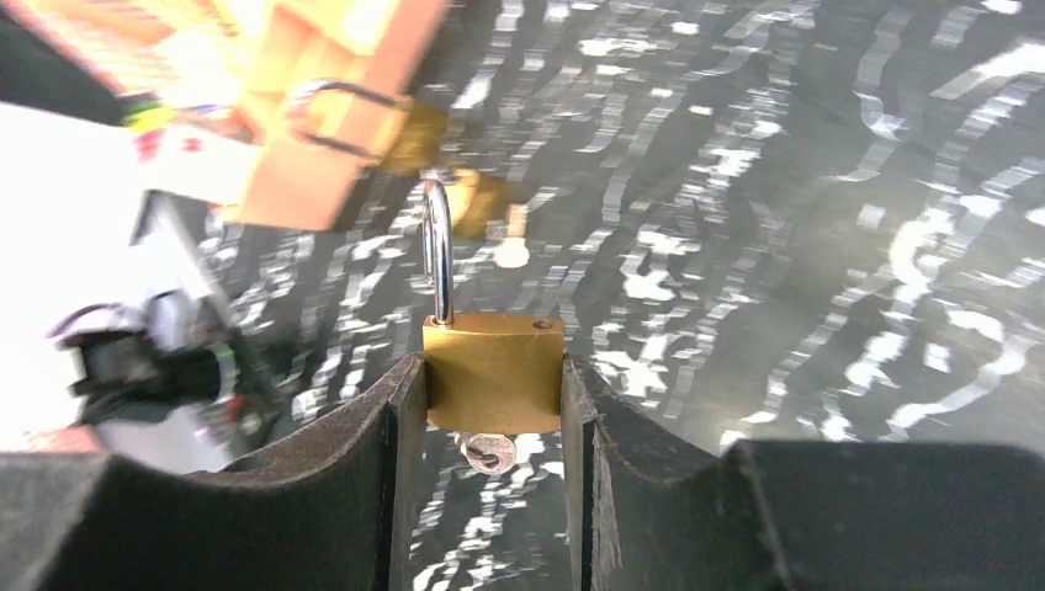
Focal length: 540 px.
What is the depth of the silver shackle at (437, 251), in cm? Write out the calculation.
Real span ≈ 3.8 cm
Edge pixels: (435, 180), (440, 324)
Apparent span = √((440 − 435)² + (324 − 180)²) = 144 px
Distance from the camera = focal length × real span / apparent span = 540 × 3.8 / 144 = 14.2 cm
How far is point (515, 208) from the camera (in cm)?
36.6
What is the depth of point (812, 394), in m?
0.262
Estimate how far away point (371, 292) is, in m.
0.455
